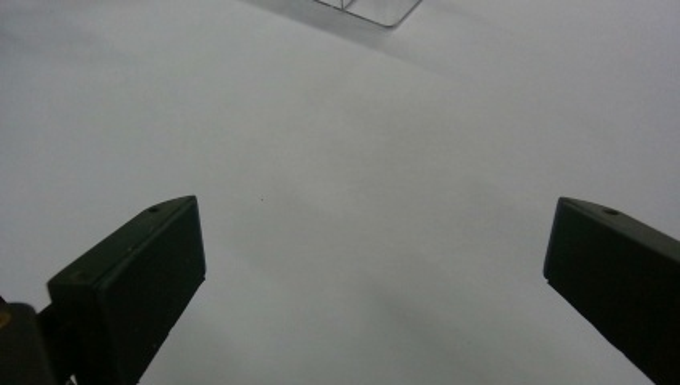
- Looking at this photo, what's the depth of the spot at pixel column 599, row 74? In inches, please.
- Approx. 8.3 in.
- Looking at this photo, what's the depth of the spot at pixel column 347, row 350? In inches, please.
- Approx. 5.9 in.
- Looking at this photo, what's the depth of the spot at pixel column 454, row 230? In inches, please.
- Approx. 6.7 in.
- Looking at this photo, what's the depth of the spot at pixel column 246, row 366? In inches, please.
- Approx. 5.9 in.
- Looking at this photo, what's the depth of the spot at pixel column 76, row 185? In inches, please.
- Approx. 7.9 in.
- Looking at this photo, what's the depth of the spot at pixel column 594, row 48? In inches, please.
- Approx. 8.7 in.
